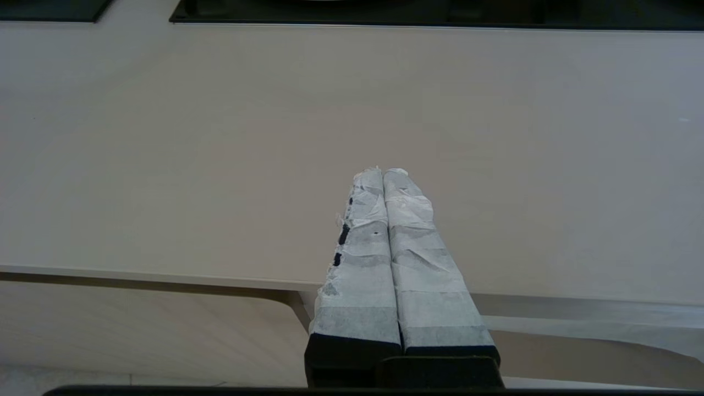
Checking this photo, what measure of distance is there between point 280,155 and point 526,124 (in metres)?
0.207

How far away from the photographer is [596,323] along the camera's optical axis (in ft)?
0.736

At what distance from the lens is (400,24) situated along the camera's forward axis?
37.4cm

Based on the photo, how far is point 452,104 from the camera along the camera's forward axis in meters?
0.315

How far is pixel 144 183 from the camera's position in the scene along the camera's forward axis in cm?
28.0

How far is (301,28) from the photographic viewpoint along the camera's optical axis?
0.378 m

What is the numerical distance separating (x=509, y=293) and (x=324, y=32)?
1.008 feet

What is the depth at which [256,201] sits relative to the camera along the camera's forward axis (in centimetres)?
26.8

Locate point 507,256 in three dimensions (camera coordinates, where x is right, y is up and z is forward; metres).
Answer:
(0.104, -0.036, 0.239)

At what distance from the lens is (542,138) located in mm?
291

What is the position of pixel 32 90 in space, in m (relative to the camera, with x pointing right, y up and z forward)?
(-0.309, 0.109, 0.341)

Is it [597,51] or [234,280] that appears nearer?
[234,280]

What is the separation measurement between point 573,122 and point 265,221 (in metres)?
0.265

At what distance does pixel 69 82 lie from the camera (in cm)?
34.6

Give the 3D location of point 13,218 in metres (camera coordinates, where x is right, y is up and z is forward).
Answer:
(-0.257, -0.011, 0.267)

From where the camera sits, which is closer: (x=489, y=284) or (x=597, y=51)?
(x=489, y=284)

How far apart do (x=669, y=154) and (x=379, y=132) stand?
0.749 ft

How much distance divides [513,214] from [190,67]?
0.325 metres

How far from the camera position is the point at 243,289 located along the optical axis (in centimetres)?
23.9

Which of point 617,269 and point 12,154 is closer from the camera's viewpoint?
point 617,269

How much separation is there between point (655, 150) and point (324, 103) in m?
0.273
